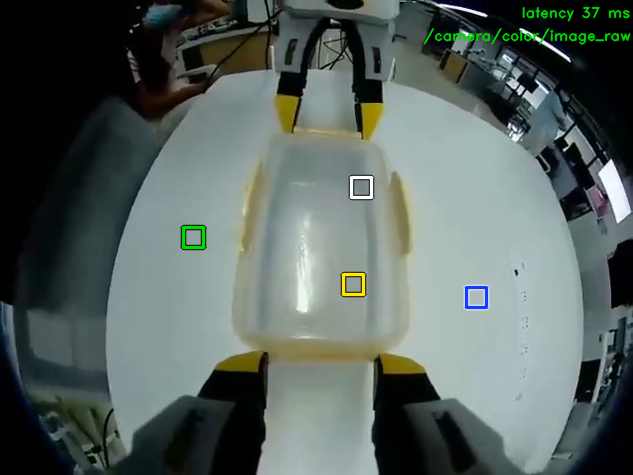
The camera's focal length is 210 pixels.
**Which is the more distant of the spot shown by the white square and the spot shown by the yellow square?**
The spot shown by the white square.

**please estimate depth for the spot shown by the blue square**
20.3 cm.

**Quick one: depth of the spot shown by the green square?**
20.2 cm.

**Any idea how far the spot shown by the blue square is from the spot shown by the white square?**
20.1 cm.

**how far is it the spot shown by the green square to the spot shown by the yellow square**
17.9 cm.

